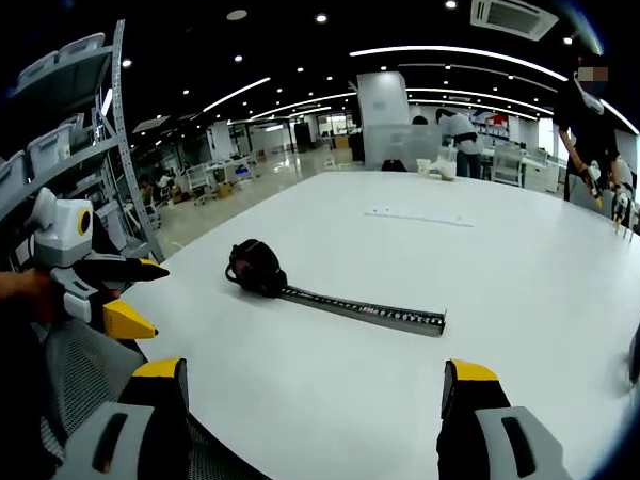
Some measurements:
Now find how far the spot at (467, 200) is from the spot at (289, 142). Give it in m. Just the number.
5.154
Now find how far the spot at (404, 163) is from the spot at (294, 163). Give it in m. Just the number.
3.932
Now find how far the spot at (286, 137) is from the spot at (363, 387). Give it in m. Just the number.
5.691
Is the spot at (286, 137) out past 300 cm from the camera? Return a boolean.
True
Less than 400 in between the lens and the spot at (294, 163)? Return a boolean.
True
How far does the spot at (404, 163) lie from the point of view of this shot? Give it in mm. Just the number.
1197
